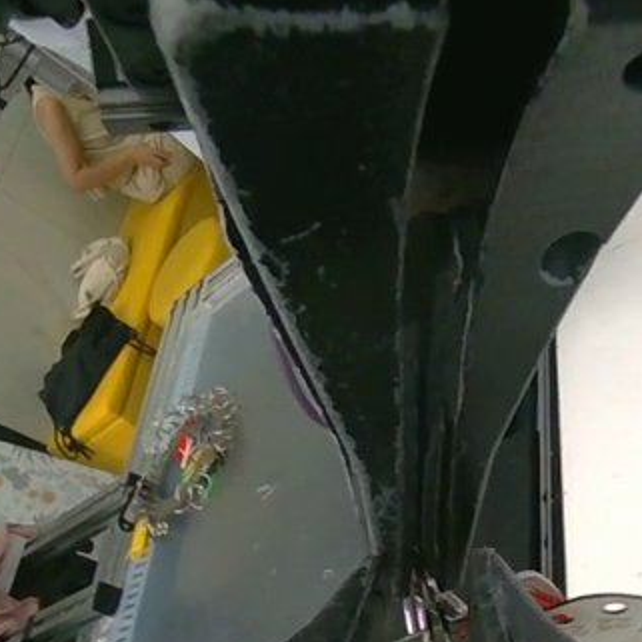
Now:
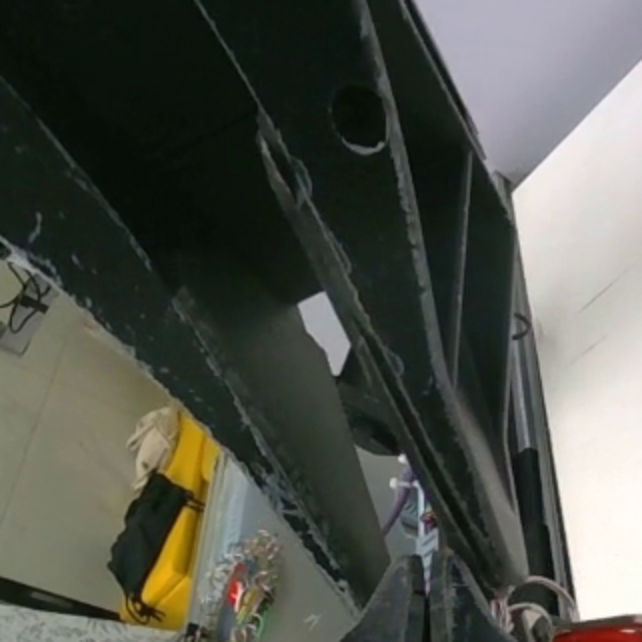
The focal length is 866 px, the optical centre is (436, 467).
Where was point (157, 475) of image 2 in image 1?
[100, 307]
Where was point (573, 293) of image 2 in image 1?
hidden
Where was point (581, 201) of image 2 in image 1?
hidden
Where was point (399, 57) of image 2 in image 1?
moved
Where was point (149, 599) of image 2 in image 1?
[79, 434]
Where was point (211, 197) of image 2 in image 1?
moved
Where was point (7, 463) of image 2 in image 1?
out of view
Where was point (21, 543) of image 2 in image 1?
out of view
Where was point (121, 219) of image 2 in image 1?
moved
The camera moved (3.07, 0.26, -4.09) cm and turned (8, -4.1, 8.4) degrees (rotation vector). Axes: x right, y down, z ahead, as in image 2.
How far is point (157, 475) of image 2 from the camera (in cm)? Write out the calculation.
In image 1: (100, 307)
Lens distortion: small
Corrected for the turn = (100, 307) rotated by (-8, 4.1, -8.4) degrees = (163, 476)
Shift in x = 163 − 157 = 6 px, too small to triangulate
Depth ≈ 273.7 cm
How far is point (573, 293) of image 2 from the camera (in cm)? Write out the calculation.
In image 1: hidden, so can't triangulate
Depth ≈ 63.6 cm
